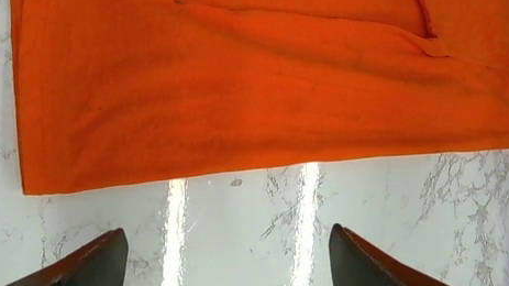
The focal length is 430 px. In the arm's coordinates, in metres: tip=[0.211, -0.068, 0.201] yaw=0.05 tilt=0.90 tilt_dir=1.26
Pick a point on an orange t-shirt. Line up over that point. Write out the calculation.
Orange t-shirt: at (188, 45)
Going straight down, the gripper lands at: (124, 193)
Gap right in the image ≈ 0.049 m
Gap up in the image ≈ 0.114 m
Image right, in the arm's axes = (cos(yaw), sin(yaw)) = (cos(0.05), sin(0.05)) = (0.999, 0.050)
Image up, in the arm's axes = (-sin(yaw), cos(yaw)) = (-0.050, 0.999)
Move = gap right · image right + gap up · image up = 0.049 · (0.999, 0.050) + 0.114 · (-0.050, 0.999) = (0.043, 0.116) m
New position = tip + move = (0.211, -0.068) + (0.043, 0.116) = (0.254, 0.048) m
Length of the move = √(0.043² + 0.116²) = 0.124 m
Already lined up (within 0.02 m)? 0.124 ≥ 0.02, so no
